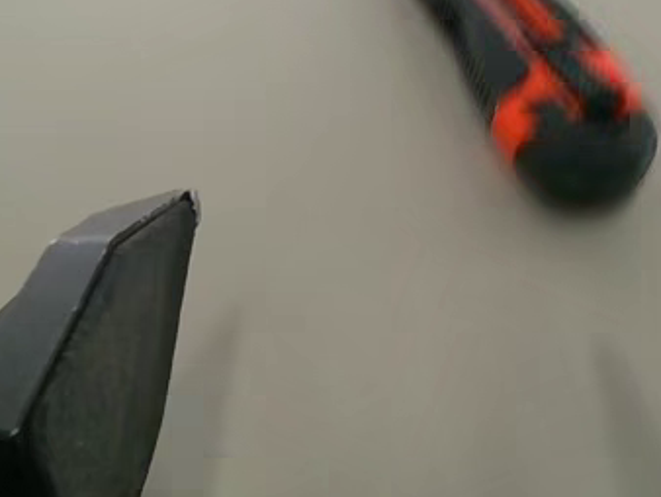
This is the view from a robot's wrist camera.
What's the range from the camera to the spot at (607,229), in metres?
I'd estimate 0.153 metres.
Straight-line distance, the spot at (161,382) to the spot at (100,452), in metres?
Estimated: 0.019 metres.
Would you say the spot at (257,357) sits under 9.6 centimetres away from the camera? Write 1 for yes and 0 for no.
0
